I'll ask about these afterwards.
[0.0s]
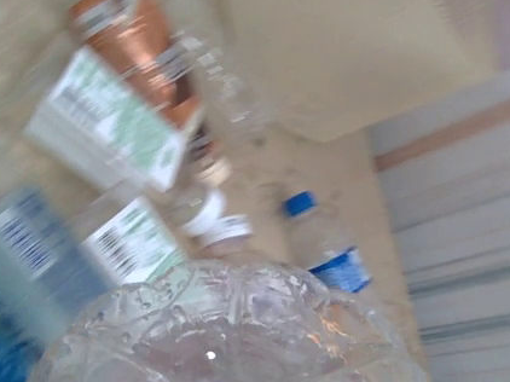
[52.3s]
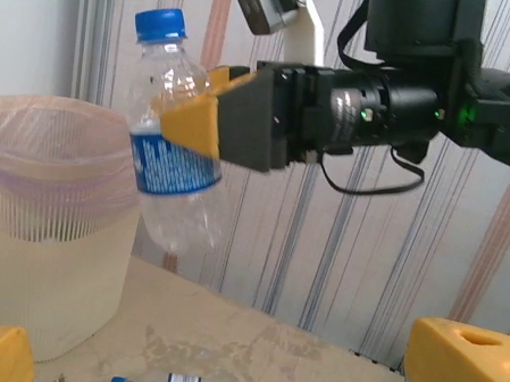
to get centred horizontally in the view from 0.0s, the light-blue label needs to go left.
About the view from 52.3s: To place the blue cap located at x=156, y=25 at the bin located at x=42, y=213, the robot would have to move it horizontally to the left in the image.
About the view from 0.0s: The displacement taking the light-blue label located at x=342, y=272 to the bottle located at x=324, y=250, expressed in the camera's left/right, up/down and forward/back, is 17mm left, 22mm up and 6mm forward.
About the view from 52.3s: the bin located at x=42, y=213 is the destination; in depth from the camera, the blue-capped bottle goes farther
